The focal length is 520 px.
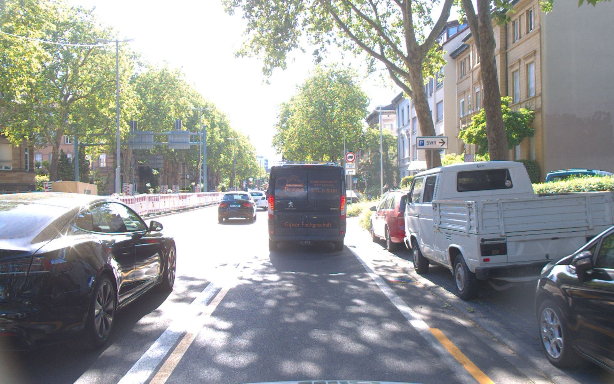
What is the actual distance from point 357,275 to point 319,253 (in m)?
3.25

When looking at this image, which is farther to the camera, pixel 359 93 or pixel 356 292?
pixel 359 93

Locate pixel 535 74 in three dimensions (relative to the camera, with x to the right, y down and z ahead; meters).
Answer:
(12.81, -6.25, 29.65)

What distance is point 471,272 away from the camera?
7011 mm

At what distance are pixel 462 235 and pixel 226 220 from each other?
786 inches

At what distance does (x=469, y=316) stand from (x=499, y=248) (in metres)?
0.89

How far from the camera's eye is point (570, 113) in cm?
2862

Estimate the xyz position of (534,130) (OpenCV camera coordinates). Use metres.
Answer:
(12.83, -3.21, 29.76)

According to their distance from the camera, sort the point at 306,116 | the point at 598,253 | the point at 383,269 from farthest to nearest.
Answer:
the point at 306,116 → the point at 383,269 → the point at 598,253

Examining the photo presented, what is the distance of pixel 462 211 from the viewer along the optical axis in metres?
7.16

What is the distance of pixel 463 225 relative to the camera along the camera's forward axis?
23.5ft

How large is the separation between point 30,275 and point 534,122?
30.3 meters

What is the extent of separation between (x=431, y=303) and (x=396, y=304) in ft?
1.61

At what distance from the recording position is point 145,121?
6044 centimetres

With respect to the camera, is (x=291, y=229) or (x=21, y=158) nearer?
(x=291, y=229)

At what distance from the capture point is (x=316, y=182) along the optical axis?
12759mm

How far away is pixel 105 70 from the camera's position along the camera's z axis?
4567cm

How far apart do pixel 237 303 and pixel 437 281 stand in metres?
3.52

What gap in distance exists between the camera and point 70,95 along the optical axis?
4582 centimetres

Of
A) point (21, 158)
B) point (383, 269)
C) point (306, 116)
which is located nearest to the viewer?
point (383, 269)

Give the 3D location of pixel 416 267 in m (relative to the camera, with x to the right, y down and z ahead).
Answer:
(2.09, 1.50, 10.34)

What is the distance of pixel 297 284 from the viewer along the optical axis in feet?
27.9
